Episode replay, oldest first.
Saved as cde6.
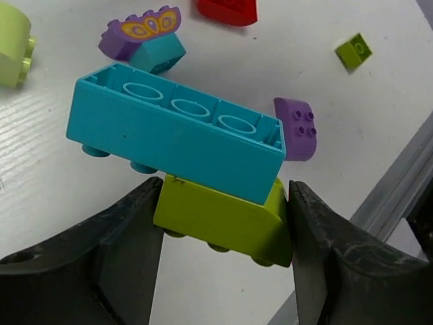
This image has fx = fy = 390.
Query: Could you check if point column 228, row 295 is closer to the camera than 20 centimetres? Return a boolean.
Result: False
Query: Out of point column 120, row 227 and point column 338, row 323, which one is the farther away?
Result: point column 120, row 227
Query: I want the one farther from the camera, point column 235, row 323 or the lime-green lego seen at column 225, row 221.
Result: point column 235, row 323
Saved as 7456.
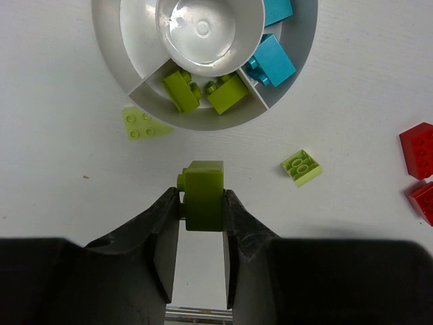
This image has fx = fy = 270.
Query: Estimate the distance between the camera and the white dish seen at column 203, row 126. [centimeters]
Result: 21.0
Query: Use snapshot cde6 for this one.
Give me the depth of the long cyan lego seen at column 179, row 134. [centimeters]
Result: 11.3
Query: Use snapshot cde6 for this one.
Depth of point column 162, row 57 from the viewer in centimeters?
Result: 29.4
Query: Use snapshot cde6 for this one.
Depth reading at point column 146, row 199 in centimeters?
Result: 12.2
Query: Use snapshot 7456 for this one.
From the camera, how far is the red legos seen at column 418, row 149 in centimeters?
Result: 31.0
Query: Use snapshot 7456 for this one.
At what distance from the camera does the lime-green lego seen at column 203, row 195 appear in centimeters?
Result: 13.7
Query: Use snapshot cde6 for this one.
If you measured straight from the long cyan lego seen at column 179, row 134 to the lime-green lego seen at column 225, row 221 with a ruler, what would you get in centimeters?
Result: 3.1
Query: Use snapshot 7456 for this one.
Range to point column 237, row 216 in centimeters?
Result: 10.0
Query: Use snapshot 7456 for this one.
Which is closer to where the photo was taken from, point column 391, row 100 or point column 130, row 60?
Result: point column 130, row 60
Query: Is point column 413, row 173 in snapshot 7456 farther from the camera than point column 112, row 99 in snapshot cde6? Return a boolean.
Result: True
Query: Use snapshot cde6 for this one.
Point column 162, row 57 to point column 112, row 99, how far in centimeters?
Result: 19.3
